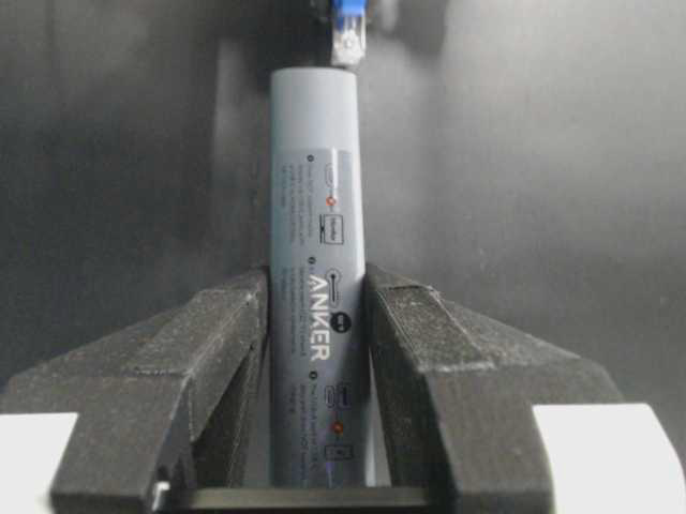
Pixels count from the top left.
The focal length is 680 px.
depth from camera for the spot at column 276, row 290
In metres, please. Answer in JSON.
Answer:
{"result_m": 0.152}
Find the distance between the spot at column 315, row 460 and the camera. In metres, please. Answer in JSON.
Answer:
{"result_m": 0.144}
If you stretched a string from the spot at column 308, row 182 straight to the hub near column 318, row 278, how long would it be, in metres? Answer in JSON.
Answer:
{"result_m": 0.022}
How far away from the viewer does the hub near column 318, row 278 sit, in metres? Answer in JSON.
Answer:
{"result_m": 0.150}
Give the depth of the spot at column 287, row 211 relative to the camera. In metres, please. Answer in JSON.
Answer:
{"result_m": 0.154}
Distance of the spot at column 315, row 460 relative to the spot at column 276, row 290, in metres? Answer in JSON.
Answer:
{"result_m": 0.038}
